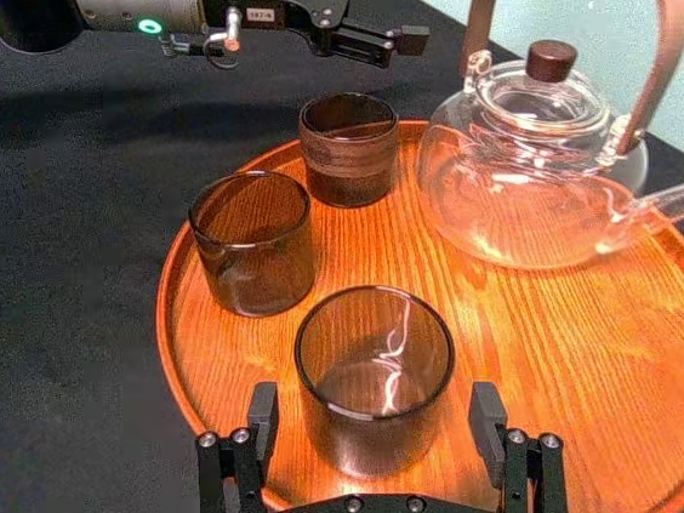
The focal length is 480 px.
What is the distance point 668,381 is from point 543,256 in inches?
3.63

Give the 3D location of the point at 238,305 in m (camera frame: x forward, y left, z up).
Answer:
(0.277, 0.059, -0.028)

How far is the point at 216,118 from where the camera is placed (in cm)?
46.5

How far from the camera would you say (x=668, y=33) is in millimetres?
207

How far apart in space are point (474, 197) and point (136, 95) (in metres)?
0.390

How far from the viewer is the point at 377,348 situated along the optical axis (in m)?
0.251

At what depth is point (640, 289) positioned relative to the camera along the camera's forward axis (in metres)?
0.291

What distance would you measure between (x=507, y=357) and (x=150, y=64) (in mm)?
515

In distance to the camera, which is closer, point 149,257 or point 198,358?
point 198,358

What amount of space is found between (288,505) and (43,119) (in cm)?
45.1

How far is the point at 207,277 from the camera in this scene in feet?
0.908

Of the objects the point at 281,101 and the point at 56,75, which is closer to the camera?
the point at 281,101

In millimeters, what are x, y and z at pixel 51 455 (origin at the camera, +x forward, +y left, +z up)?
(232, 139, -95)

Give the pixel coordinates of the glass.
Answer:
(375,374)

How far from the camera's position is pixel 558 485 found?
0.139m

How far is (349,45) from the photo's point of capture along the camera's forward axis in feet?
1.047

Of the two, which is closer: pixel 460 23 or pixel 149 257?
pixel 149 257

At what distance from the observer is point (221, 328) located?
0.279 m
